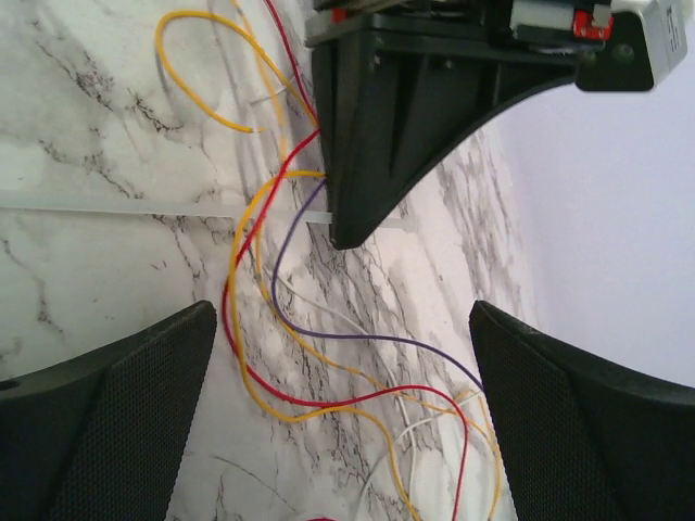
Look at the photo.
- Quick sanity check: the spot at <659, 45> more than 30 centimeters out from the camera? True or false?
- false
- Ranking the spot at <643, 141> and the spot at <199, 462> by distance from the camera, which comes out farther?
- the spot at <643, 141>
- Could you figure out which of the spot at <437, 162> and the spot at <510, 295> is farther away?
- the spot at <510, 295>
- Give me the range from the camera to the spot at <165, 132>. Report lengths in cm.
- approx. 15.6 centimeters
